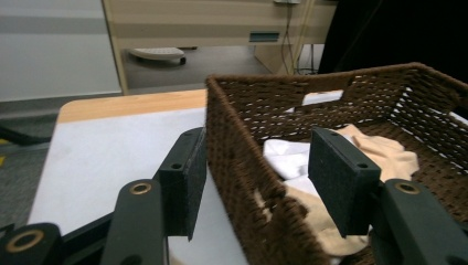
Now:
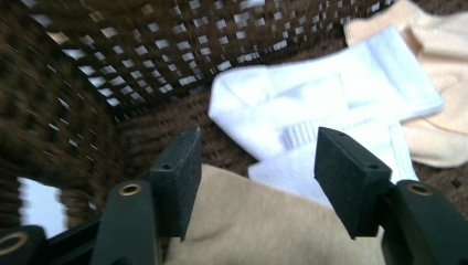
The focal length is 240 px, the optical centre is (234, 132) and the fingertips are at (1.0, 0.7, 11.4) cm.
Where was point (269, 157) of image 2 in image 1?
[292, 178]
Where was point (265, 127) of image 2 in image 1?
[289, 165]
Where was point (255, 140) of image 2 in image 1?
[285, 170]
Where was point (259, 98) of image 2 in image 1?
[285, 153]
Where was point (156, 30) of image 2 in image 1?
[248, 113]
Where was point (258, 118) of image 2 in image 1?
[287, 160]
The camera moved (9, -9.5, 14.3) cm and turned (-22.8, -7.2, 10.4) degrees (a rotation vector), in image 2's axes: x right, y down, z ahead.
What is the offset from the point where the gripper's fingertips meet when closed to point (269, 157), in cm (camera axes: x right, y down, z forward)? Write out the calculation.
Match in image 1: (292, 178)
Lens distortion: small
Corrected for the turn = (292, 178) rotated by (22.8, 7.2, -10.4) degrees = (325, 67)
Disparity in y = 67 - 157 = -90 px
Pixels from centre = 67 - 132 = -65 px
Depth = (focal length * move down - pixels from centre * move ahead) / disparity = (240 * (-9.5) - (-65) * 14.3) / (-90) = (-2280 - (-929.5)) / (-90) = -1350.5 / (-90) = 15.0 cm
Right of the camera = (x - centre x) * depth / focal length = (269 - 234) * 15.0 / 240 = 2.2 cm
Down from the camera = (y - centre y) * depth / focal length = (157 - 132) * 15.0 / 240 = 1.6 cm
From the fingertips = (right, down, depth) - fingertips = (2.2, 1.6, 15.0) - (1.0, 0.7, 11.4) = (1.2, 0.9, 3.6) cm
Would the fingertips close on that exact spot? no
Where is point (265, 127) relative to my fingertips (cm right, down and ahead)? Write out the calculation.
Match in image 1: (289, 165)
Lens distortion: small
Corrected for the turn = (289, 165) rotated by (22.8, 7.2, -10.4) degrees = (321, 53)
Disparity in y = 53 - 127 = -74 px
Pixels from centre = 53 - 132 = -79 px
Depth = (focal length * move down - pixels from centre * move ahead) / disparity = (240 * (-9.5) - (-79) * 14.3) / (-74) = (-2280 - (-1129.7)) / (-74) = -1150.3 / (-74) = 15.5 cm
Right of the camera = (x - centre x) * depth / focal length = (265 - 234) * 15.5 / 240 = 2.0 cm
Down from the camera = (y - centre y) * depth / focal length = (127 - 132) * 15.5 / 240 = -0.3 cm
From the fingertips = (right, down, depth) - fingertips = (2.0, -0.3, 15.5) - (1.0, 0.7, 11.4) = (1.0, -1.0, 4.1) cm
Would the fingertips close on that exact spot? no
